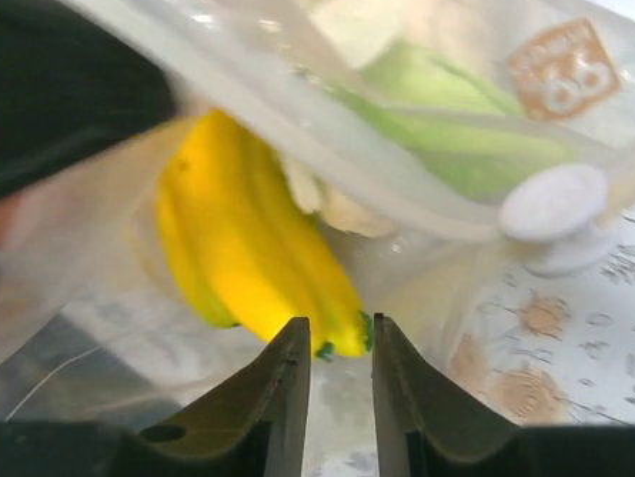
Given pixel (410, 382) and pixel (587, 317), return the one closer to the camera.
=> Pixel (410, 382)
Distance from camera to pixel (308, 446): does it exceed 20cm? (yes/no)
=> Yes
What distance is pixel (475, 80) from the camera at?
=> Approx. 20.9cm
What distance separates pixel (361, 402) from the camera?
=> Approx. 28.5cm
I'd like the distance from the camera to pixel (607, 399).
=> Approx. 22.5cm
